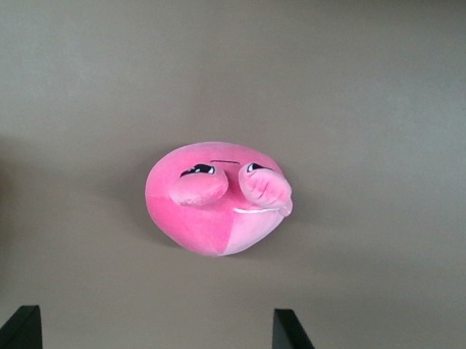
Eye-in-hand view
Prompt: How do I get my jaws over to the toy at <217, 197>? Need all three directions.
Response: 44 mm to the right; 9 mm up; 239 mm forward.

